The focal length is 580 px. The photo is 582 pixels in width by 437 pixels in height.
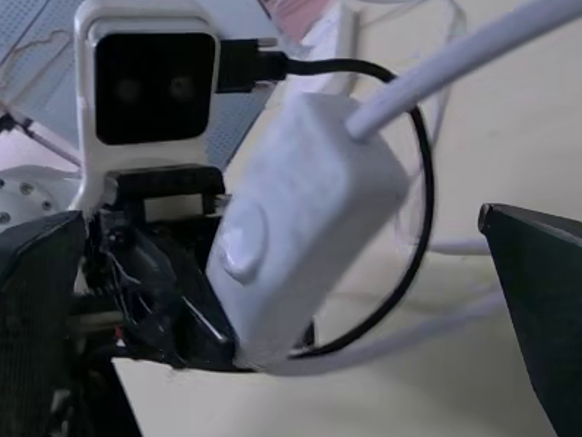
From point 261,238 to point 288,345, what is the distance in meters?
0.026

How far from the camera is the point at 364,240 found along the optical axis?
95mm

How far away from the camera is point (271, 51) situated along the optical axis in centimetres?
21.4

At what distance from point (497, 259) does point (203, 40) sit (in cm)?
12.5

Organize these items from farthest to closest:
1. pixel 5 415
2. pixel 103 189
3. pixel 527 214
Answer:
pixel 103 189
pixel 527 214
pixel 5 415

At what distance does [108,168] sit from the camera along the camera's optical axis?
196 mm

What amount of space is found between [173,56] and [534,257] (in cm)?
13.3

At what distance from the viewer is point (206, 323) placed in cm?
11.8

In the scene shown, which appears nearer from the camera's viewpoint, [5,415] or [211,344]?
[5,415]

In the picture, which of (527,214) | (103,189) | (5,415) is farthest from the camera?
(103,189)

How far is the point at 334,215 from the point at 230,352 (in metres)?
0.042

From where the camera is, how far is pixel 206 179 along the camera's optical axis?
202mm

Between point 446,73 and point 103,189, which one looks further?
point 103,189

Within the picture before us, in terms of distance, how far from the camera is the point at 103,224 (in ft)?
0.618

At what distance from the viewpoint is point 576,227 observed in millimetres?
88

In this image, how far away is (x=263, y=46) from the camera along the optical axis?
0.215 metres

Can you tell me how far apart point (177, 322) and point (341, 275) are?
0.151 feet

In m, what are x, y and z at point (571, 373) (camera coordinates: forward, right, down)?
(0.082, 0.037, 0.020)

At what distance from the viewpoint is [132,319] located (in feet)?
0.542

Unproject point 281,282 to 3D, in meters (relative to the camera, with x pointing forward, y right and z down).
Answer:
(0.099, -0.002, 0.011)

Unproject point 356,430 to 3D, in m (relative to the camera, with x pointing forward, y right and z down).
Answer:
(0.304, 0.032, 0.107)

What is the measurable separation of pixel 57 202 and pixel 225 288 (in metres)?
0.164

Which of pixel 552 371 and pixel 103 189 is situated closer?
pixel 552 371
